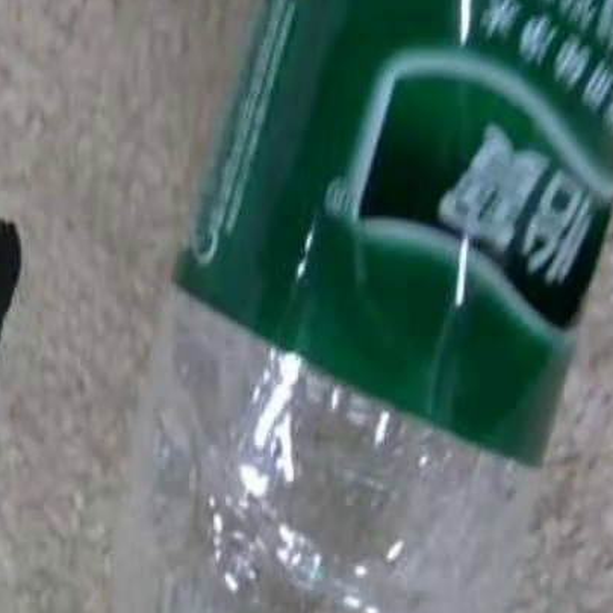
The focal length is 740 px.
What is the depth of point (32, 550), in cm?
14.3
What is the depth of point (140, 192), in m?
0.147
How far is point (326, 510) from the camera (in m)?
0.096
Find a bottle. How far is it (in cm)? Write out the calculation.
Location: (385, 268)
Edge pixels: (211, 171), (593, 270)
Size in pixels = sqrt((593 - 211)^2 + (270 - 171)^2) = 395 px
True size: about 5.3 cm
Depth = focal length * true size / size in pixels = 740 * 5.3 / 395 = 9.9 cm
